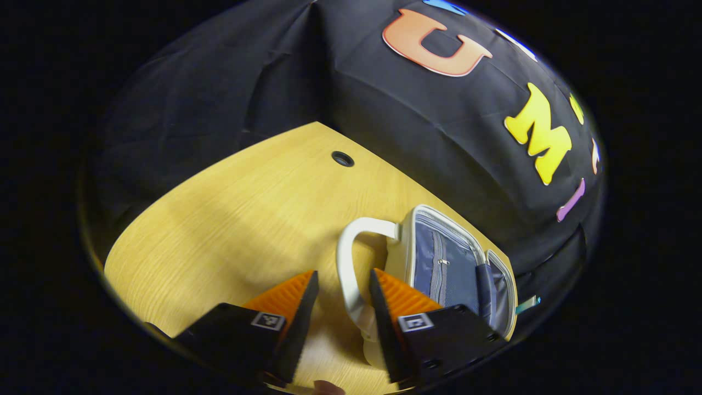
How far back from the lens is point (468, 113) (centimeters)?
about 30.0 cm

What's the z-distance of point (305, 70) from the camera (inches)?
about 12.3 in

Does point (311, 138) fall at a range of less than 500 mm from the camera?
yes

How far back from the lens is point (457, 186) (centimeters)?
about 43.0 cm

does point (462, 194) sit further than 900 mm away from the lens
no

